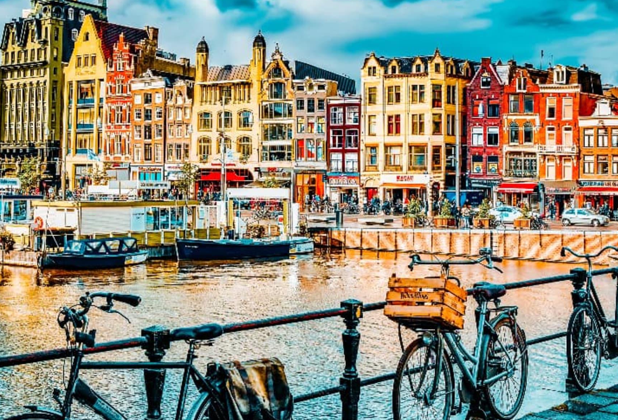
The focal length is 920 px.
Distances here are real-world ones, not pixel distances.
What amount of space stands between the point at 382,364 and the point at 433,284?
1288 cm

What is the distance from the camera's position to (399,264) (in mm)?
45878

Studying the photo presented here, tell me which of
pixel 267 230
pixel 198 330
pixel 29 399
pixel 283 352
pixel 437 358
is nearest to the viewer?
pixel 198 330

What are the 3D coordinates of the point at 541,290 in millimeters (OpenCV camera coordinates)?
(8651, 2991, 34214)

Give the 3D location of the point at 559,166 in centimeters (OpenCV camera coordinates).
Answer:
(1893, -330, 6958)

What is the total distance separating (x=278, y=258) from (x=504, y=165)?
98.2 feet

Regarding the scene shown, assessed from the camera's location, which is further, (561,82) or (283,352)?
(561,82)

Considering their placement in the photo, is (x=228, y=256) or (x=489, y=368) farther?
(x=228, y=256)

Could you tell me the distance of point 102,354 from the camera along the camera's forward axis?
19.3 metres

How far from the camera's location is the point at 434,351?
6767 mm

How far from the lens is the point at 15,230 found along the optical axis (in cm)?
4894

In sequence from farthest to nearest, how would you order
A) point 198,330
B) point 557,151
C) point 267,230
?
point 557,151 → point 267,230 → point 198,330

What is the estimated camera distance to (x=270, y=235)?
181 feet

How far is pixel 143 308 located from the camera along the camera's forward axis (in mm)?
30147

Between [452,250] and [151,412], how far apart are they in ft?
152

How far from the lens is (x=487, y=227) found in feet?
172

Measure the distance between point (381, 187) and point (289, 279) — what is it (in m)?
39.6

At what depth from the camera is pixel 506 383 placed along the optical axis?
7739 millimetres

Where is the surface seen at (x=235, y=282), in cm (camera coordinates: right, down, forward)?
(-308, 302, 3829)

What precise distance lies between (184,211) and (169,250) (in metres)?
2.97

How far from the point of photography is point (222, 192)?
6211 cm

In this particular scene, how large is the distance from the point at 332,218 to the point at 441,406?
2334 inches

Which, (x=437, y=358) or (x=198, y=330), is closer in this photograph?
(x=198, y=330)
